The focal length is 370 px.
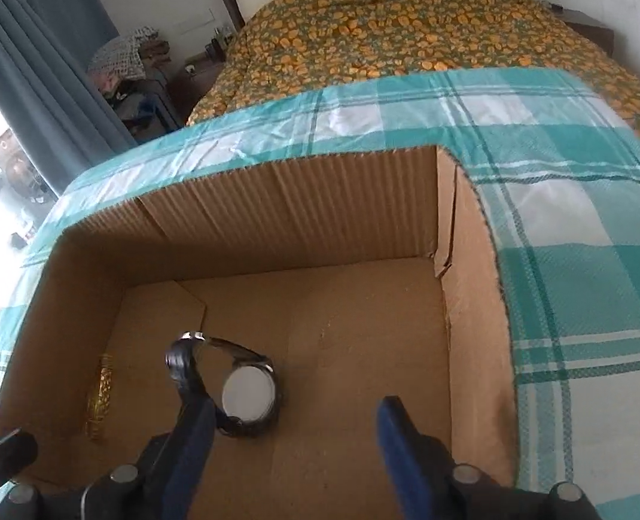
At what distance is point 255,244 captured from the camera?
25.6 cm

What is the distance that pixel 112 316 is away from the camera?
0.946ft

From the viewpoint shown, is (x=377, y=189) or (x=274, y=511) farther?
(x=377, y=189)

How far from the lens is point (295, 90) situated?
48.24 inches

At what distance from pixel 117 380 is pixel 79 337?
0.165 feet

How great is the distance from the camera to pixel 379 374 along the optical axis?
20.5 centimetres

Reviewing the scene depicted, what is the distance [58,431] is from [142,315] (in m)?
0.122

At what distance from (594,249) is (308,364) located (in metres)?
0.226

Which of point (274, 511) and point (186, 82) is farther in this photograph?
point (186, 82)

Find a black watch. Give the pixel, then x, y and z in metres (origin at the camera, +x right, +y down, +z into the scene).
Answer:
[242,391], at (-0.044, 0.075, 0.199)

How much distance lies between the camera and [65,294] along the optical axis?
0.245m

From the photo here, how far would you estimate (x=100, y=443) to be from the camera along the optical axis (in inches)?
8.36

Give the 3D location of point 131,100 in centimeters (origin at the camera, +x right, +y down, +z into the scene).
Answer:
(-104.4, -94.9, 176.4)

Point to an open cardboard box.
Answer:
[473,309]

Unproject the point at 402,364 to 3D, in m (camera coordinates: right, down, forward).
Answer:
(0.049, 0.060, 0.205)

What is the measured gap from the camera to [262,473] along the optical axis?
0.181 meters

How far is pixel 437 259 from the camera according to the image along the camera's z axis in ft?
0.784

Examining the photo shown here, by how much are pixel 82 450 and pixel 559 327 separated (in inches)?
13.79

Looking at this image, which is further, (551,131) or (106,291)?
(551,131)
